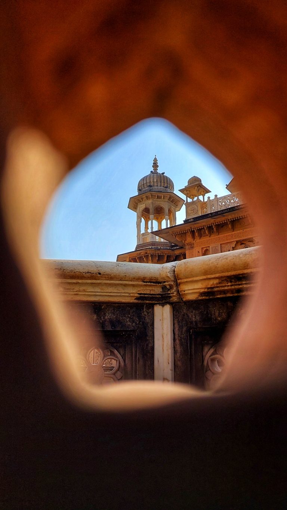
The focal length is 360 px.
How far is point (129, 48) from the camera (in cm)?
160.5
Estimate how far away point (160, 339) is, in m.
2.425
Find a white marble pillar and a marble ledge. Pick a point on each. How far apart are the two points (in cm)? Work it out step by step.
White marble pillar: pixel (163, 343), depth ~ 240.5 cm
Marble ledge: pixel (156, 279), depth ~ 233.4 cm
Gap in the image plane ~ 43.5 cm
Depth gap = 240.5 - 233.4 = 7.1 cm
Distance = sqrt(gap in the image plane**2 + depth gap**2) = sqrt(43.5**2 + 7.1**2) = 44.1 cm
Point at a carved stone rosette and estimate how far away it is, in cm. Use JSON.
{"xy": [102, 365], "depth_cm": 226.3}
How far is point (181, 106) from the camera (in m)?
1.828
